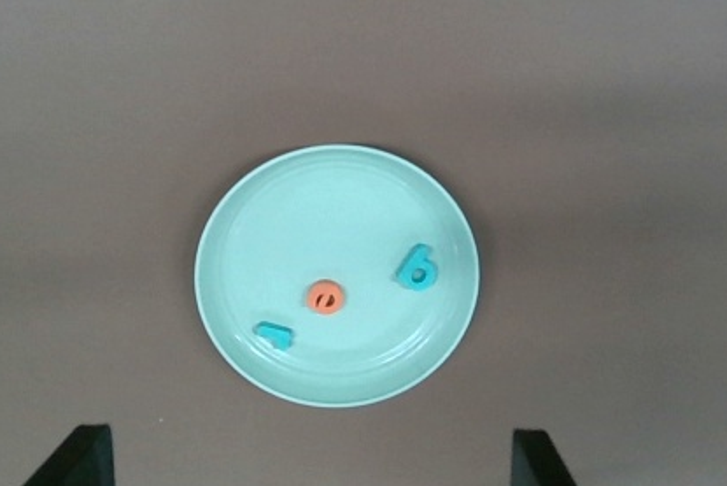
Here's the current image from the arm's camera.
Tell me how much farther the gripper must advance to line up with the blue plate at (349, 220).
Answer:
The blue plate at (349, 220) is 32.1 cm ahead.
